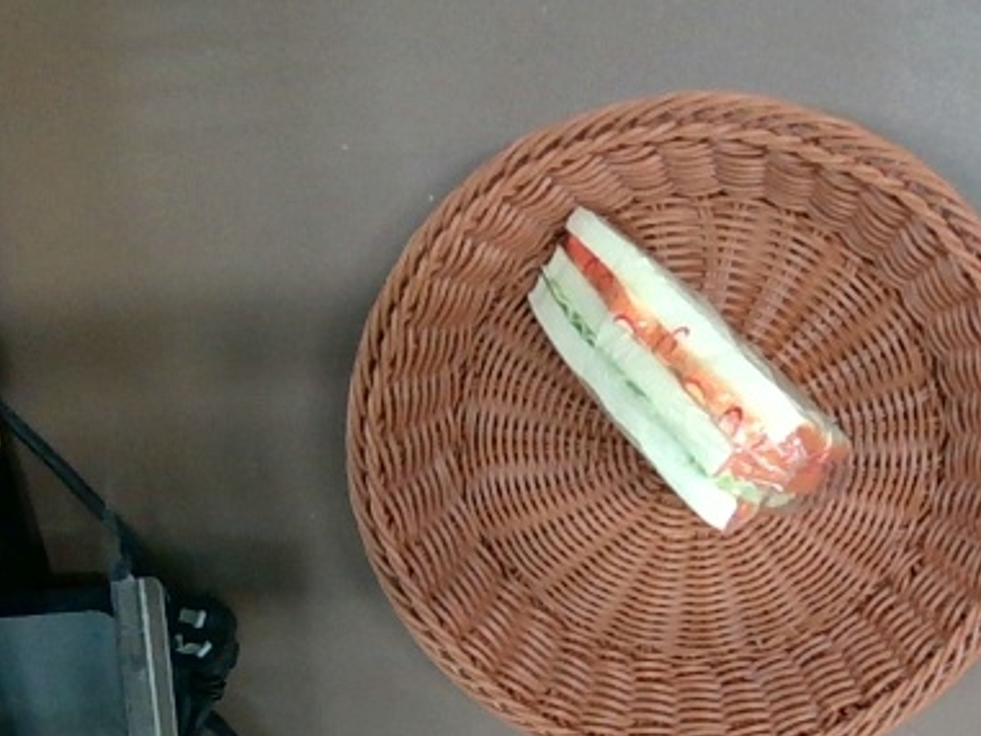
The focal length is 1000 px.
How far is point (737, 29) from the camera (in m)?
0.409
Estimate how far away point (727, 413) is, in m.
0.337
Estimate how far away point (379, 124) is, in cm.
43.1
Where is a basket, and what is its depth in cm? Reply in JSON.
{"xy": [588, 678], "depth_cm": 48.0}
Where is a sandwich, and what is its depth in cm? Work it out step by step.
Position in the image: (686, 374)
Endpoints: (621, 426), (722, 323)
Size in the image = sqrt((722 - 621)^2 + (426 - 323)^2) = 144 px
Actual size ≈ 5.2 cm
Depth = focal length * actual size / size in the image = 1000 * 5.2 / 144 = 36.1 cm
